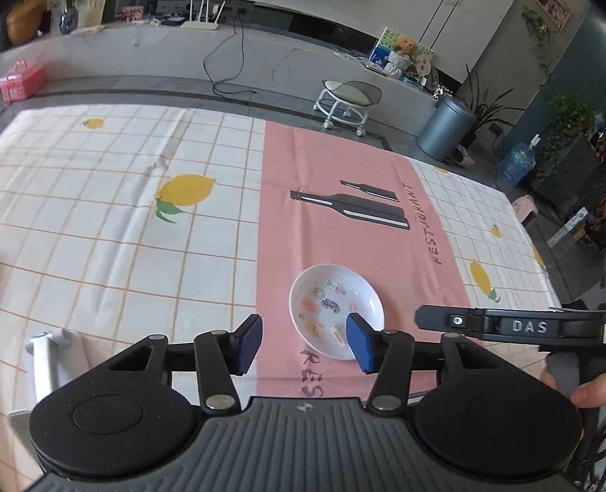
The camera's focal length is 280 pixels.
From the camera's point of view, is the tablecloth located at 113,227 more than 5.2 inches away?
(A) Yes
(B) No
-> A
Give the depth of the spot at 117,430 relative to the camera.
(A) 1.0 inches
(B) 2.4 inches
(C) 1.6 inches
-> C
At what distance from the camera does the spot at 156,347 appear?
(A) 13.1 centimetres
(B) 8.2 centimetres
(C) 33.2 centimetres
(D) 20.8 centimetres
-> B
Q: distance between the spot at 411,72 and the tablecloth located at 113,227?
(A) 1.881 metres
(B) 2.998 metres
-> A
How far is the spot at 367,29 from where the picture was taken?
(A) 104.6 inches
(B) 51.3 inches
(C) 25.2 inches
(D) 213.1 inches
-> B
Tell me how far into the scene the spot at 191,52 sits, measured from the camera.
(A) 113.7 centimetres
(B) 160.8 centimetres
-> A
